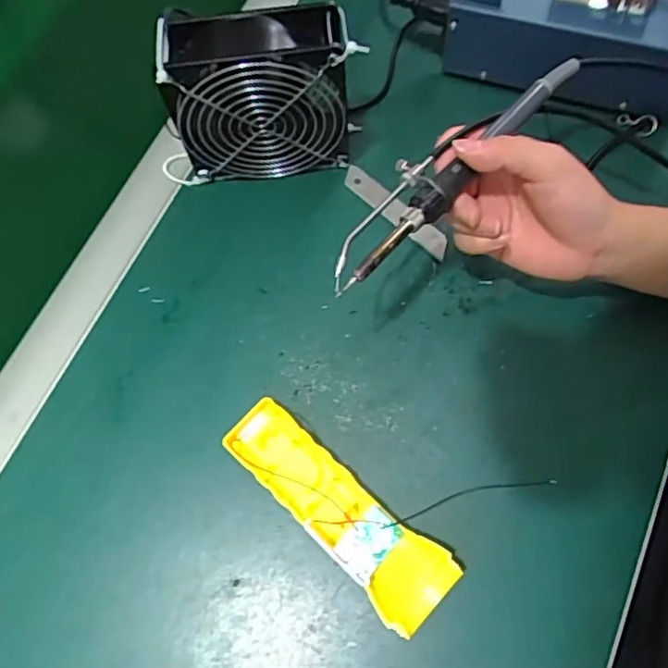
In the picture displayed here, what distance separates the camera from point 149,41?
125.6cm

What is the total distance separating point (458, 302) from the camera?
0.438 metres

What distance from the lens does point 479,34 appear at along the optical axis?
0.449 metres

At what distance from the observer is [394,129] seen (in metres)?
0.494

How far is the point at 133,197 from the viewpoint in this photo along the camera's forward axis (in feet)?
1.621

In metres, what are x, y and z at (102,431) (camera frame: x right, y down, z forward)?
(-0.161, 0.068, 0.426)

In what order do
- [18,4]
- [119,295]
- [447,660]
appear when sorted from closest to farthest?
[447,660] → [119,295] → [18,4]

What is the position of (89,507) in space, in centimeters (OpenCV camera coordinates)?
(-16.4, 11.6, 41.2)

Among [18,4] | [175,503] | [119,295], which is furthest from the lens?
[18,4]

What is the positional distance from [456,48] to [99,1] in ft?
3.076

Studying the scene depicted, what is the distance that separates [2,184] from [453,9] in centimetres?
111.9

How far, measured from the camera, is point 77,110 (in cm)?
142.1

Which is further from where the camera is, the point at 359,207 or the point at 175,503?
the point at 359,207

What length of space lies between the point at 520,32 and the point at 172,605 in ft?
1.484

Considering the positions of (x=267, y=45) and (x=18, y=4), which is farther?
(x=18, y=4)

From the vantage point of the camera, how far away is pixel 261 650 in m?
0.372

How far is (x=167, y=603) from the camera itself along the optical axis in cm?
38.7

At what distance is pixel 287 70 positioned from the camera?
1.262 ft

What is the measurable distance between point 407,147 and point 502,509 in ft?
0.930

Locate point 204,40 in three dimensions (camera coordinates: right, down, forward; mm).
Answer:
(-84, -189, 396)

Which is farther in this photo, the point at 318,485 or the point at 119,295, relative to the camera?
the point at 119,295

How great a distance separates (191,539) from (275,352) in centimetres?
13.7

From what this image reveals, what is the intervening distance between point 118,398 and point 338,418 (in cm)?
15.6
